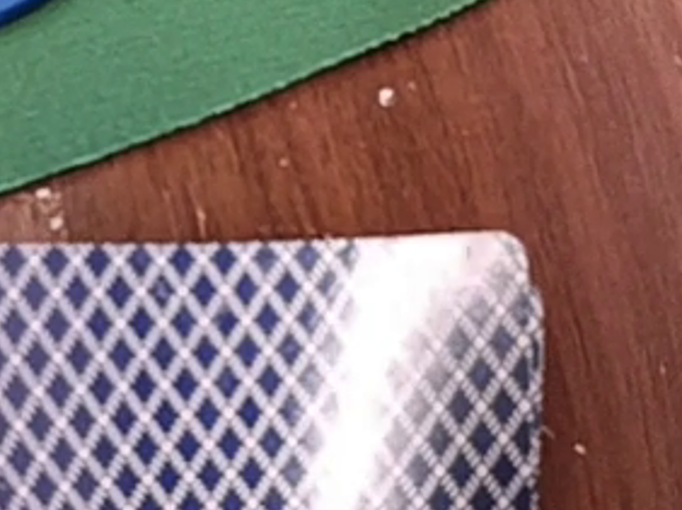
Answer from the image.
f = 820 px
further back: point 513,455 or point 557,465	point 557,465
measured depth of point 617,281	107 mm
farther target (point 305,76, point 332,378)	point 305,76
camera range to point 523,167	105 mm
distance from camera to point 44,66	90 mm
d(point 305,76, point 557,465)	59 mm
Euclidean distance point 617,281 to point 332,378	49 mm
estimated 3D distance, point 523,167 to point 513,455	40 mm
